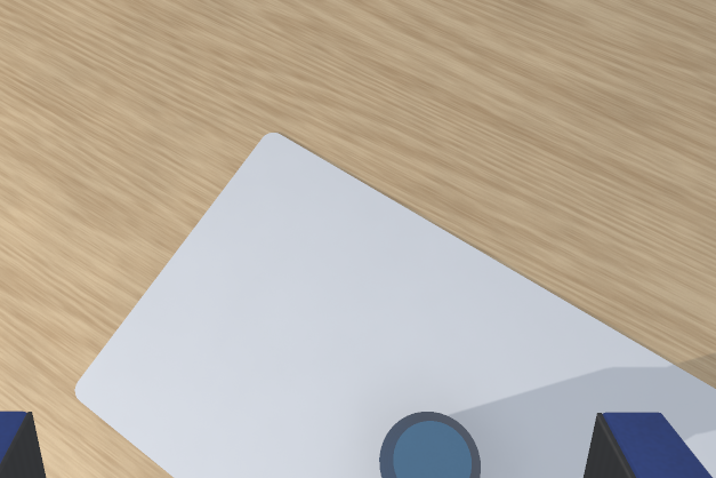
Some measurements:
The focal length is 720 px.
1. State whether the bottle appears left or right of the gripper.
Right
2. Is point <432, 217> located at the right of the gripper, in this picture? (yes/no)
Yes
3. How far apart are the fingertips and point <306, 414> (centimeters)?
29.3 centimetres
